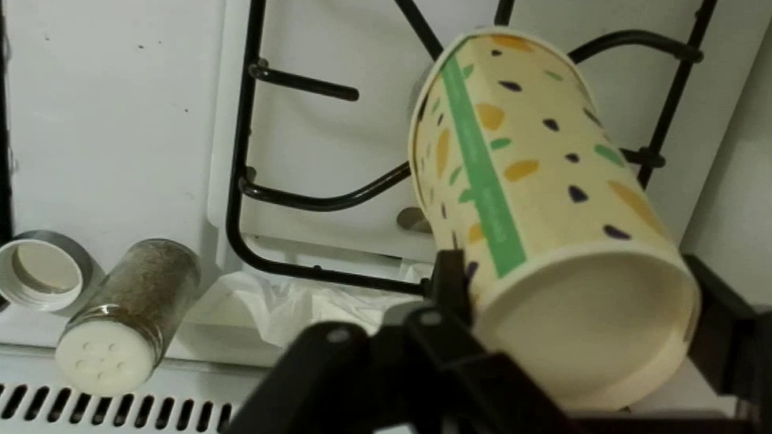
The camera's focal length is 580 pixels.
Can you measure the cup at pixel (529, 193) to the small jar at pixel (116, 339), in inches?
8.2 inches

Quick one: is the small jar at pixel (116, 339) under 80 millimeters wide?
yes

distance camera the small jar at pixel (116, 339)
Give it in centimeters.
25.6 centimeters

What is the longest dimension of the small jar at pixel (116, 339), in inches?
3.7 inches

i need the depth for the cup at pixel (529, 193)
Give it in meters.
0.149 meters

